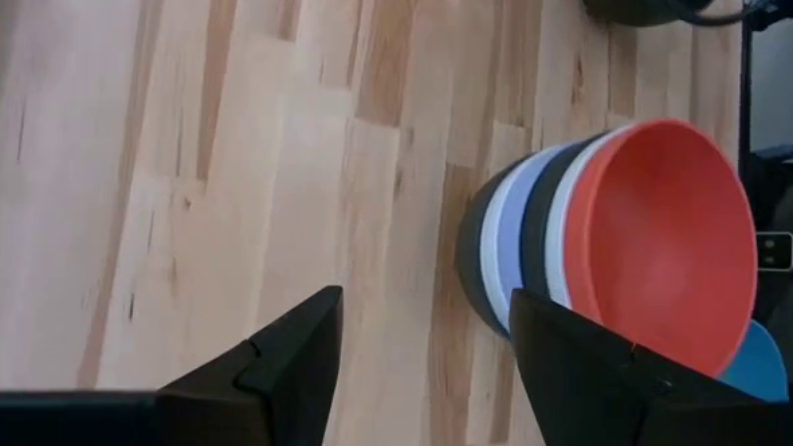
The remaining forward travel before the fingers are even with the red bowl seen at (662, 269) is 18.0 centimetres.
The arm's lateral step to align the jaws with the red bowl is 17.7 centimetres right.
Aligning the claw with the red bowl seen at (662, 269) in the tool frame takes 17.7 centimetres right and 7.2 centimetres down.
